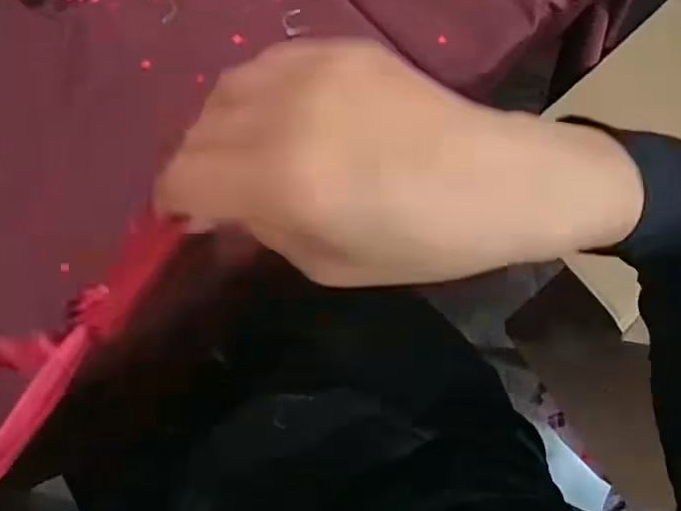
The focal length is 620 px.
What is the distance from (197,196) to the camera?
0.607 ft

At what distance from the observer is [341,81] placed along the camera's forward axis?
0.571ft

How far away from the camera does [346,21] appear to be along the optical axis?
1.183ft

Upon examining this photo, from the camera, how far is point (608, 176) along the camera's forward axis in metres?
0.211

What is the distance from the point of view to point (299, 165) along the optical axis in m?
0.169
